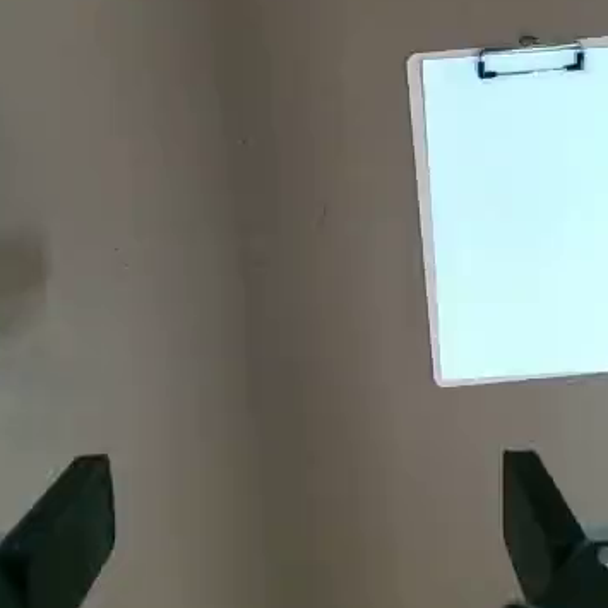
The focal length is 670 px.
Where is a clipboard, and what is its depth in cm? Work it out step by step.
Location: (536, 136)
Opposite edges: (528, 39), (557, 375)
Apparent size = sqrt((557 - 528)^2 + (375 - 39)^2) = 337 px
True size: about 31.4 cm
Depth = focal length * true size / apparent size = 670 * 31.4 / 337 = 62.4 cm
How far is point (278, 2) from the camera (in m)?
0.603
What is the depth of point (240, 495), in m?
0.631
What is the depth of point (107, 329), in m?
0.621
